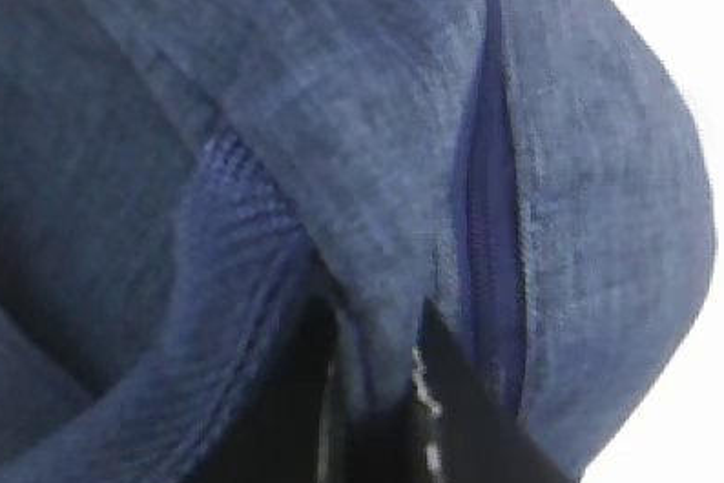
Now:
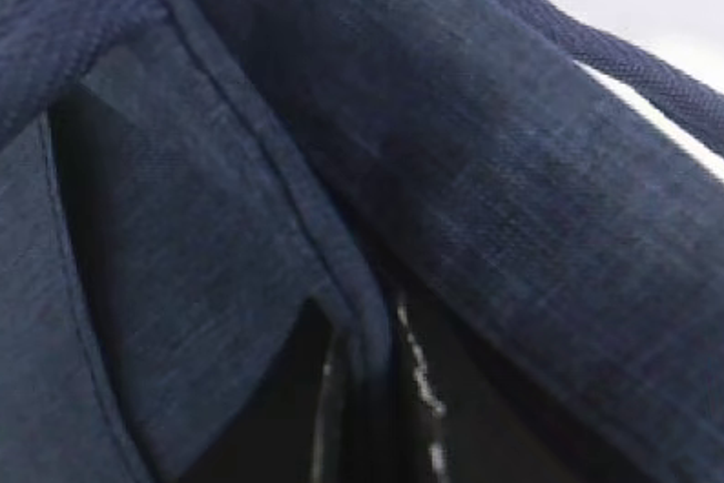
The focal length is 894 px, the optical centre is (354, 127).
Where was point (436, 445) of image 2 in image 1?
on the gripper
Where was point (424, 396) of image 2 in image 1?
on the gripper
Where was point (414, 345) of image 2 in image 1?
on the gripper
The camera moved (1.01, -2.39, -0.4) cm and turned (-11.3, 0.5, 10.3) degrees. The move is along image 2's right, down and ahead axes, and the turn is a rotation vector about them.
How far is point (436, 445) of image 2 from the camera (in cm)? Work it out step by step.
In image 1: it moves with the camera, so can't triangulate
Depth ≈ 8.3 cm
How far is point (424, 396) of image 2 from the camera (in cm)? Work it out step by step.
In image 1: it moves with the camera, so can't triangulate
Depth ≈ 9.2 cm
